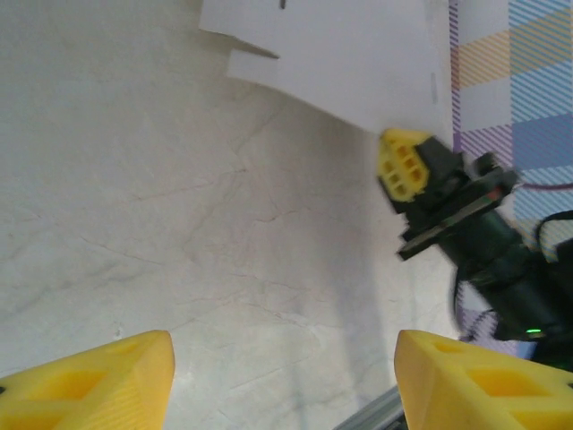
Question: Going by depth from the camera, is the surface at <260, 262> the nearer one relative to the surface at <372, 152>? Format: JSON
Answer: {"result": true}

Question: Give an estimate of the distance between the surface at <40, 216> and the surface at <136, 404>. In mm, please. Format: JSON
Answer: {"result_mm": 179}

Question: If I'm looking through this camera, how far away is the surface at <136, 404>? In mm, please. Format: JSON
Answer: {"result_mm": 71}

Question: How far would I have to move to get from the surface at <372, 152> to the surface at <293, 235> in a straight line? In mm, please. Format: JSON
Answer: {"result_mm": 176}

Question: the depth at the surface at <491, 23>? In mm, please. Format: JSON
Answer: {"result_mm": 660}

